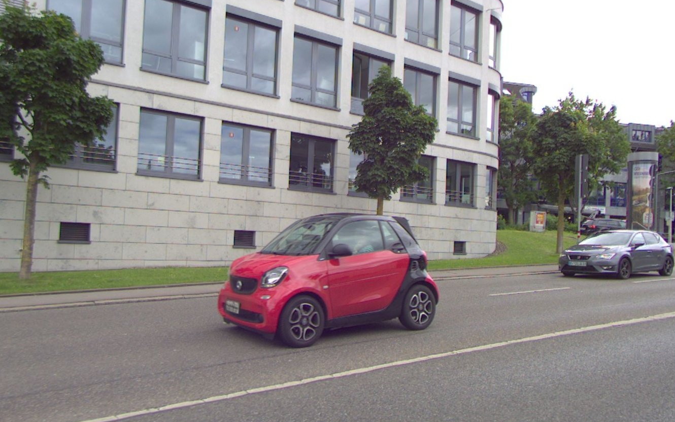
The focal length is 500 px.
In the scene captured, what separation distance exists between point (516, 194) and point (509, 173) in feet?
7.00

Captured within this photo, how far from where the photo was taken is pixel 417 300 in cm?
685

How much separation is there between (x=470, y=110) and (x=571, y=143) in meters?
4.57

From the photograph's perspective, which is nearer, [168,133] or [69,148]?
[69,148]

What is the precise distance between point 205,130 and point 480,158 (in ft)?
45.3

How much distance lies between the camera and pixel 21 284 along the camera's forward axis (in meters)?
10.1

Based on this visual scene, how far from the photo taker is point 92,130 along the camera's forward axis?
38.0ft

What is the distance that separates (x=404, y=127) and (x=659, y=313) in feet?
32.2

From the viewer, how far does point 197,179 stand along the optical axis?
1586 centimetres

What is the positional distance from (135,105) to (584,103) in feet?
166

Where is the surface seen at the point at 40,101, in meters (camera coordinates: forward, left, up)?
(11.32, 7.09, 2.53)

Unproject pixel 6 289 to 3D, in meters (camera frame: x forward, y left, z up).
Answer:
(9.28, 6.54, -1.49)

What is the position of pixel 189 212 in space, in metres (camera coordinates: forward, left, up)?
(15.71, 4.76, -0.03)

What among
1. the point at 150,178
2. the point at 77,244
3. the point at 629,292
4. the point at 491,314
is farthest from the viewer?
the point at 150,178

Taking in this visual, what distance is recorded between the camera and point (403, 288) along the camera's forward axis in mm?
6693

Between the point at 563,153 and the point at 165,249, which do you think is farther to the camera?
the point at 563,153

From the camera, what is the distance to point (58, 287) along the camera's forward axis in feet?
32.4

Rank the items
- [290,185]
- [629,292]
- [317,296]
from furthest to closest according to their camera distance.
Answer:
1. [290,185]
2. [629,292]
3. [317,296]

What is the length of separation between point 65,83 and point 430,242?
8796mm

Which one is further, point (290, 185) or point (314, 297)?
point (290, 185)

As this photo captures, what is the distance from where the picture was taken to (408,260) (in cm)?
680

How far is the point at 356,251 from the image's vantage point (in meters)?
6.42

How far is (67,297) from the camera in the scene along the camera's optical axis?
8.81 meters
